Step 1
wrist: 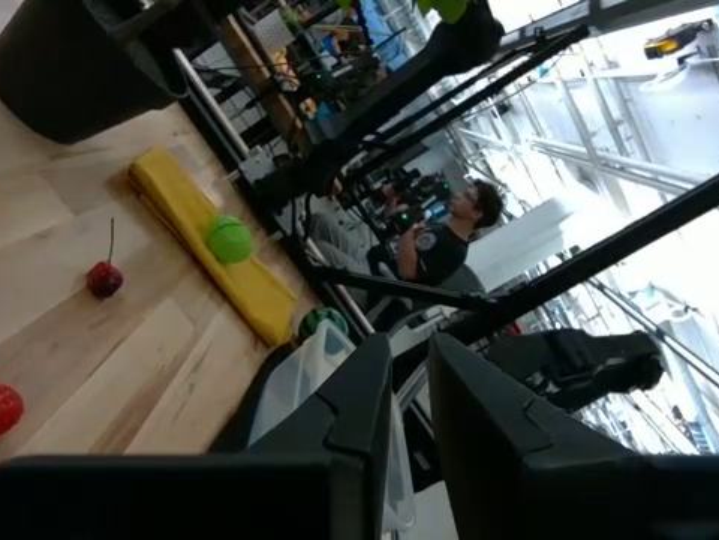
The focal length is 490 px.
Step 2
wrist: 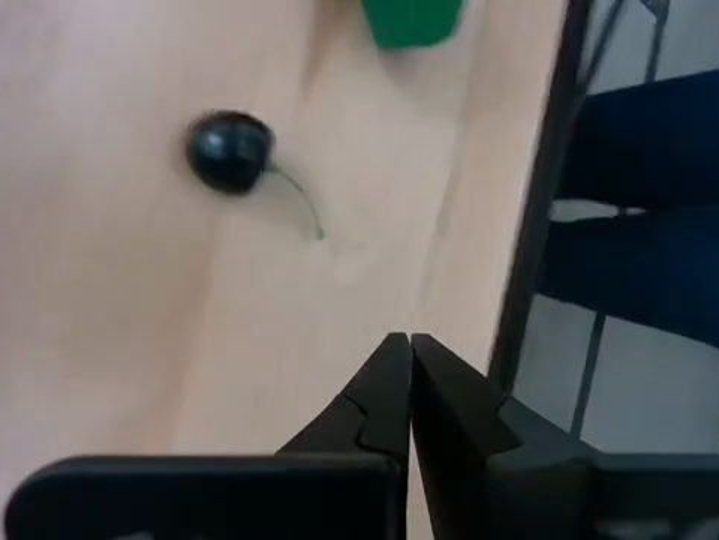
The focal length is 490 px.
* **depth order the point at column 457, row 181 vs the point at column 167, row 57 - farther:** The point at column 457, row 181.
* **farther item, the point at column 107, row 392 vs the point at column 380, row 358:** The point at column 107, row 392.
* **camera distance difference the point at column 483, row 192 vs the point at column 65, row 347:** 3.2 in.
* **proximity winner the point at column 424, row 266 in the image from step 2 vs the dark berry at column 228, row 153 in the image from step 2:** The dark berry at column 228, row 153 in the image from step 2.
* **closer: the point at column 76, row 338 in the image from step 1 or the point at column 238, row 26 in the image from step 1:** The point at column 76, row 338 in the image from step 1.
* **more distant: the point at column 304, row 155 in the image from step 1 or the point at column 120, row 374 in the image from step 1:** The point at column 304, row 155 in the image from step 1.
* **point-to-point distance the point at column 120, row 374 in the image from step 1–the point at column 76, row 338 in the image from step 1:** 1.4 in.
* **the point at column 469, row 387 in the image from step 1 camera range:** 3.0 in.
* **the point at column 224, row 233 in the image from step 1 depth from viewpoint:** 20.0 in.
